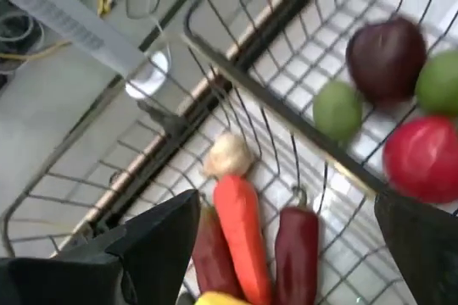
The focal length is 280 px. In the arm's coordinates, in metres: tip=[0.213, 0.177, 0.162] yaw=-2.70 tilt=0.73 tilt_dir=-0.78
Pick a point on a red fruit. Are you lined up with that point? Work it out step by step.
Red fruit: at (432, 166)
Spot straight below the gripper: (325, 229)
Offset right in the image ≈ 0.081 m
Offset up in the image ≈ 0.036 m
Image right, in the arm's axes = (cos(yaw), sin(yaw)) = (cos(-2.70), sin(-2.70)) = (-0.904, -0.427)
Image up, in the arm's axes = (-sin(yaw), cos(yaw)) = (0.427, -0.904)
Move = offset right × image right + offset up × image up = 0.081 × (-0.904, -0.427) + 0.036 × (0.427, -0.904) = (-0.058, -0.067) m
Target = tip + move = (0.213, 0.177) + (-0.058, -0.067) = (0.155, 0.110) m
Length of the move = √((-0.058)² + (-0.067)²) = 0.089 m
Lined up (within 0.02 m)? 0.089 ≥ 0.02, so no
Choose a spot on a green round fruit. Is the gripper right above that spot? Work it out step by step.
Green round fruit: at (452, 84)
Spot straight below the gripper: (325, 229)
Offset right in the image ≈ 0.103 m
Offset up in the image ≈ 0.094 m
Image right, in the arm's axes = (cos(yaw), sin(yaw)) = (cos(-2.70), sin(-2.70)) = (-0.904, -0.427)
Image up, in the arm's axes = (-sin(yaw), cos(yaw)) = (0.427, -0.904)
Move = offset right × image right + offset up × image up = 0.103 × (-0.904, -0.427) + 0.094 × (0.427, -0.904) = (-0.053, -0.129) m
Target = tip + move = (0.213, 0.177) + (-0.053, -0.129) = (0.160, 0.048) m
Length of the move = √((-0.053)² + (-0.129)²) = 0.139 m
Lined up (within 0.02 m)? 0.139 ≥ 0.02, so no
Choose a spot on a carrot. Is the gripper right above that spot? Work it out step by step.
Carrot: at (236, 197)
Spot straight below the gripper: (325, 229)
Offset right in the image ≈ -0.075 m
Offset up in the image ≈ 0.028 m
Image right, in the arm's axes = (cos(yaw), sin(yaw)) = (cos(-2.70), sin(-2.70)) = (-0.904, -0.427)
Image up, in the arm's axes = (-sin(yaw), cos(yaw)) = (0.427, -0.904)
Move = offset right × image right + offset up × image up = -0.075 × (-0.904, -0.427) + 0.028 × (0.427, -0.904) = (0.080, 0.007) m
Target = tip + move = (0.213, 0.177) + (0.080, 0.007) = (0.293, 0.184) m
Length of the move = √(0.080² + 0.007²) = 0.080 m
Lined up (within 0.02 m)? 0.080 ≥ 0.02, so no
